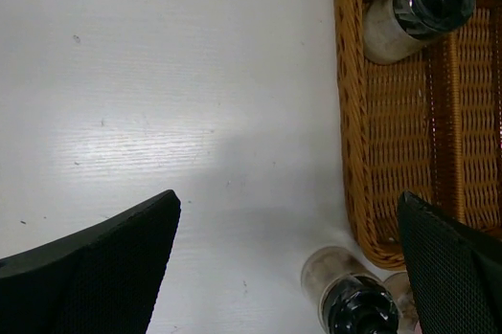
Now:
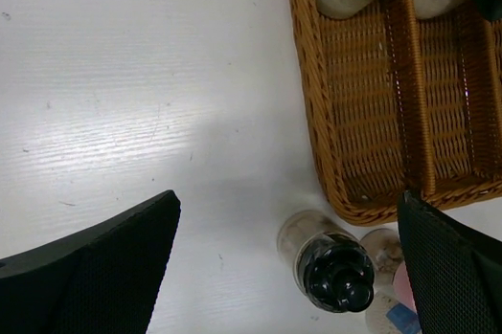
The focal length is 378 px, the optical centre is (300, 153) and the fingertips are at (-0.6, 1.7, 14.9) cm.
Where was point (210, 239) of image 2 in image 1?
[236, 265]
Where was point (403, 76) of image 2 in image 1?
[440, 124]
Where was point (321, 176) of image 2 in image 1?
[351, 215]
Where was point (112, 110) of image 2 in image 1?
[159, 132]
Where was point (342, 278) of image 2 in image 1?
[369, 323]
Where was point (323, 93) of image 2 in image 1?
[362, 135]
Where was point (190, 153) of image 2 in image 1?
[227, 180]
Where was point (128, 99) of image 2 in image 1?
[175, 123]
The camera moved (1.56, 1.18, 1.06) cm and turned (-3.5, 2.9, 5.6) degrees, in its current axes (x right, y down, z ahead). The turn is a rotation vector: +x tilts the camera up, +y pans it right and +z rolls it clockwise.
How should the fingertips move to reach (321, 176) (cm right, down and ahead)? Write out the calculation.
In image 1: (351, 215)
Lens distortion: small
Without the rotation = (351, 215) rotated by (3.5, -2.9, -5.6) degrees = (336, 187)
Disparity in x = 336 - 321 = 15 px
Pixels from centre = 336 - 300 = 36 px
Depth = (focal length × move right - pixels from centre × move ahead) / disparity = (378 × 1.56 - 36 × 1.06) / 15 = (589.68 - 38.16) / 15 = 551.52 / 15 = 36.8 cm
Right of the camera = (x - centre x) × depth / focal length = (321 - 300) × 36.8 / 378 = 2.0 cm
Down from the camera = (y - centre y) × depth / focal length = (176 - 153) × 36.8 / 378 = 2.2 cm
From the fingertips = (right, down, depth) - fingertips = (2.0, 2.2, 36.8) - (-0.6, 1.7, 14.9) = (2.6, 0.5, 21.9) cm
If I closed now, would that point be between the fingertips? no
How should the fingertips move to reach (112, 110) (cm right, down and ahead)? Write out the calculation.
In image 1: (159, 132)
Lens distortion: small
Without the rotation = (159, 132) rotated by (3.5, -2.9, -5.6) degrees = (134, 123)
Disparity in x = 134 - 112 = 22 px
Pixels from centre = 134 - 300 = -166 px
Depth = (focal length × move right - pixels from centre × move ahead) / disparity = (378 × 1.56 - (-166) × 1.06) / 22 = (589.68 - (-175.96)) / 22 = 765.64 / 22 = 34.8 cm
Right of the camera ≈ -17.5 cm
Down from the camera ≈ -4.0 cm
From the fingertips = (right, down, depth) - fingertips = (-17.5, -4.0, 34.8) - (-0.6, 1.7, 14.9) = (-16.9, -5.7, 19.9) cm
If I closed now, would that point be between the fingertips? no
